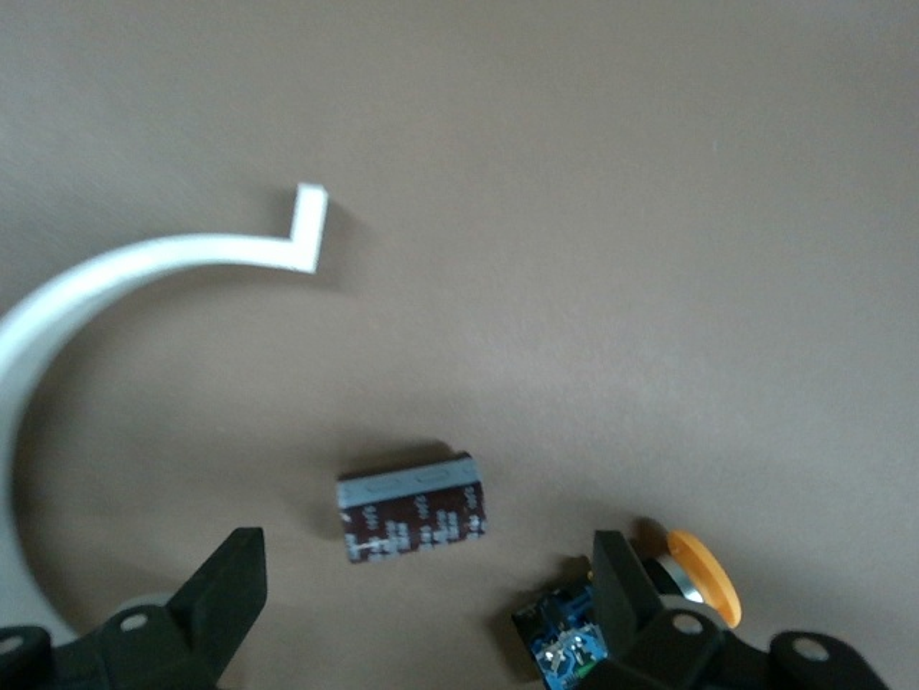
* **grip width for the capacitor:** 27 mm
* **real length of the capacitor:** 46 mm
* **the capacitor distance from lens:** 178 mm
